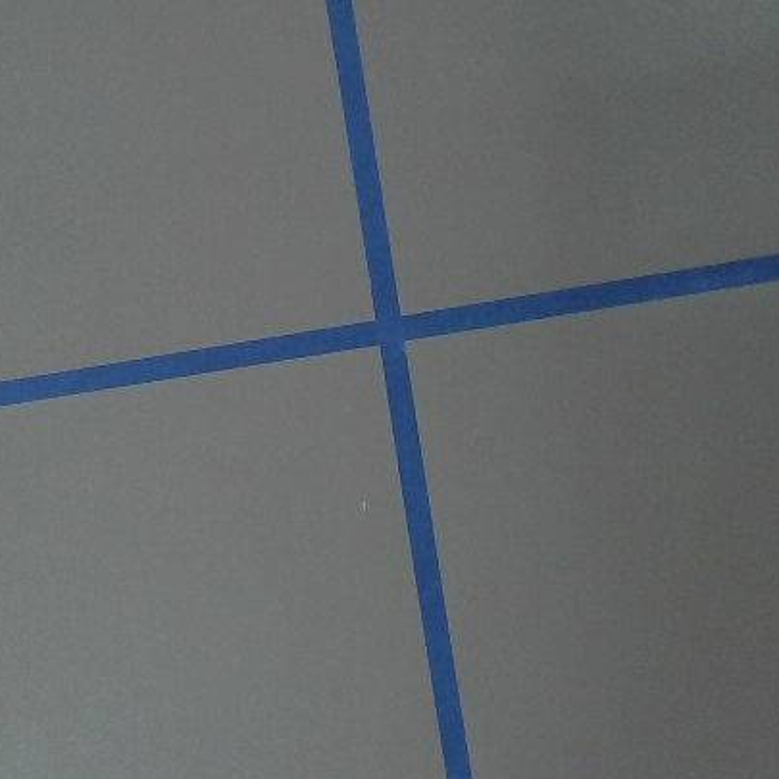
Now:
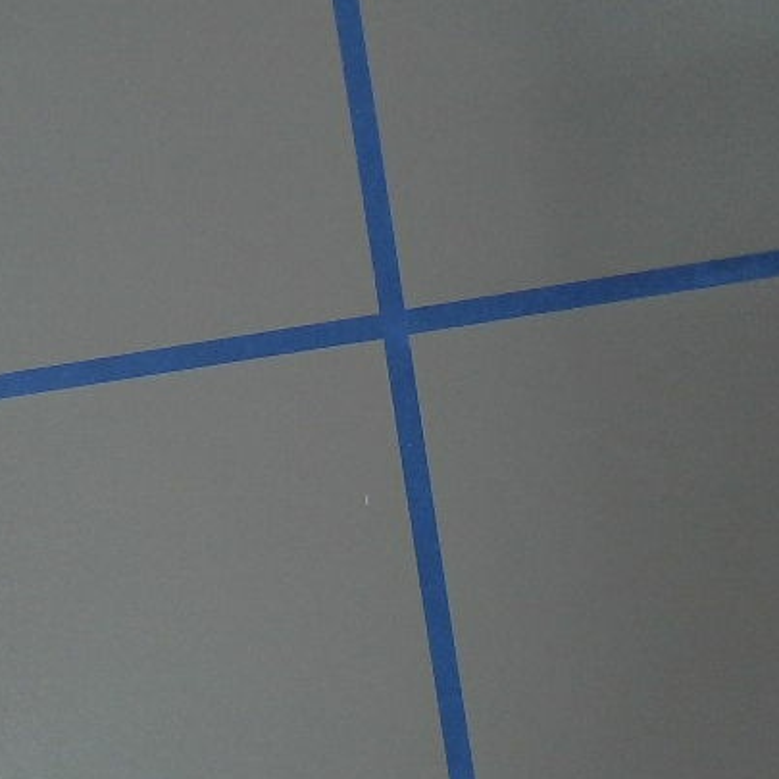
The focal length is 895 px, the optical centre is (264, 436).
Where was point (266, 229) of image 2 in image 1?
[263, 237]
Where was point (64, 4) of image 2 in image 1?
[61, 15]
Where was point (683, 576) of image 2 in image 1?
[680, 580]
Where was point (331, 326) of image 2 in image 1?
[328, 332]
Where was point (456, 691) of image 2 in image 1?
[454, 695]
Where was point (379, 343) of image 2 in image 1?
[376, 349]
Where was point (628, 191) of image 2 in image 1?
[622, 197]
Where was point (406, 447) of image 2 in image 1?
[403, 452]
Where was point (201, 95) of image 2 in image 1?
[197, 104]
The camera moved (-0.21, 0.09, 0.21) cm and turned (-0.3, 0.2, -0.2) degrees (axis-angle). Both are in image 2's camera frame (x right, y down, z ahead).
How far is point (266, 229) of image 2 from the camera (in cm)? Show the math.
Same point in image 1: (263, 237)
Lens distortion: small
With the camera's turn undone = (263, 237) rotated by (0.3, -0.2, 0.2) degrees = (261, 232)
Disparity in x = 261 − 266 = -5 px, too small to triangulate
Estimated depth ≈ 35.3 cm
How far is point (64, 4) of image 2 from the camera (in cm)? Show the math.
Same point in image 1: (61, 15)
Lens distortion: small
With the camera's turn undone = (61, 15) rotated by (0.3, -0.2, 0.2) degrees = (59, 8)
Disparity in x = 59 − 64 = -5 px, too small to triangulate
Estimated depth ≈ 35.6 cm
